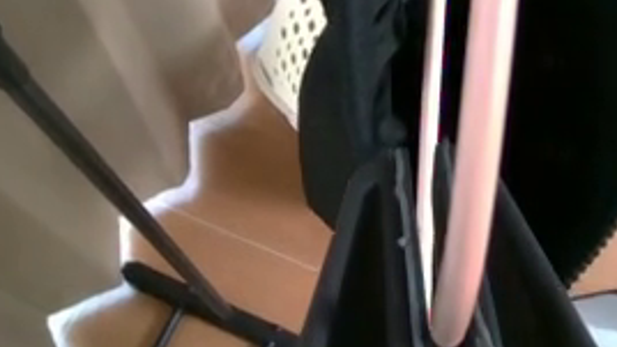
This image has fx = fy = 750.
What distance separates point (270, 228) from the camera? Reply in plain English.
Point (270, 228) sits 1358 millimeters from the camera.

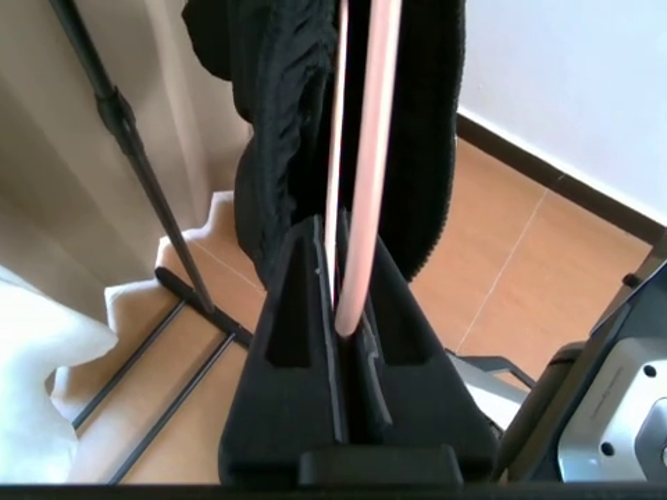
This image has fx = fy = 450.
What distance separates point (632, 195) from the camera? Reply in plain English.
Point (632, 195) sits 1430 millimeters from the camera.

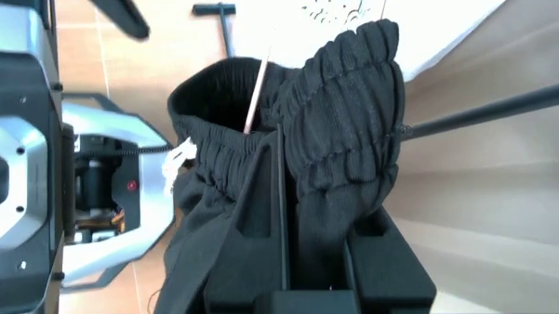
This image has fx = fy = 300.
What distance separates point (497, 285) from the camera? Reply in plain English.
Point (497, 285) sits 546 millimeters from the camera.

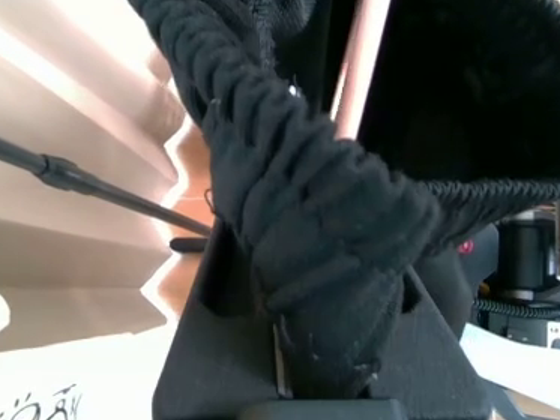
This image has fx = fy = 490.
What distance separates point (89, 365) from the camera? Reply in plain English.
Point (89, 365) sits 650 millimeters from the camera.

